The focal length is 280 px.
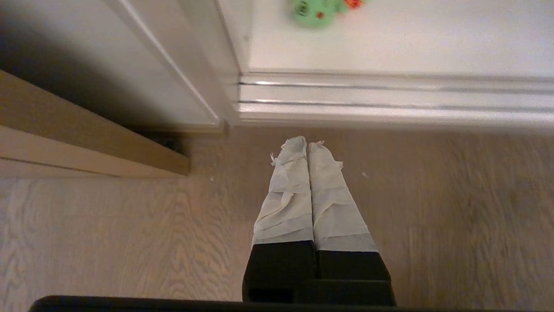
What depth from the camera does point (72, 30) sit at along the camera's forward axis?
0.914 ft

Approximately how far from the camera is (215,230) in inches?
24.36

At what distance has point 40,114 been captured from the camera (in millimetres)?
244

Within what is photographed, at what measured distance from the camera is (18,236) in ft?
2.078

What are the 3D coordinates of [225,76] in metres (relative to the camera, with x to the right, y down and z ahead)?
(-0.084, -0.136, 0.460)

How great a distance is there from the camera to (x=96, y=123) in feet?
1.035

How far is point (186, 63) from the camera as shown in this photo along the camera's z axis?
357 mm

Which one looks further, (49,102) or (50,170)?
(50,170)

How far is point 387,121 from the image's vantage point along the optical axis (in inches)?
24.56

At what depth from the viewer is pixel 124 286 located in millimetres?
608

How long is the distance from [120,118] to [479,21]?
30.59 inches

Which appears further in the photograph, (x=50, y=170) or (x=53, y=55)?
(x=50, y=170)

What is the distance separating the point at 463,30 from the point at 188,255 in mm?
773

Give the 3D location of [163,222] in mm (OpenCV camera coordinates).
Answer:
(-252, 140, 623)

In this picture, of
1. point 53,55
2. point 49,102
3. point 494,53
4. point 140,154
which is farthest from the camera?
point 494,53

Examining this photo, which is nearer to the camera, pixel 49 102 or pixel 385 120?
pixel 49 102

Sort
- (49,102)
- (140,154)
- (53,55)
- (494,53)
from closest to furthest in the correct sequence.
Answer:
(49,102)
(53,55)
(140,154)
(494,53)

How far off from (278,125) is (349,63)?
7.99 inches

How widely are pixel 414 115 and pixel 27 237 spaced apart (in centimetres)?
89.6

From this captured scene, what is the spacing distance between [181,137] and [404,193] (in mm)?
520

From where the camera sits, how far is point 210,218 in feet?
2.043

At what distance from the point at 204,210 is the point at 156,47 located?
1.283 ft

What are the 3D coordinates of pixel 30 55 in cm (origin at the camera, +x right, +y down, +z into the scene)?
(-28.0, -11.9, 31.7)
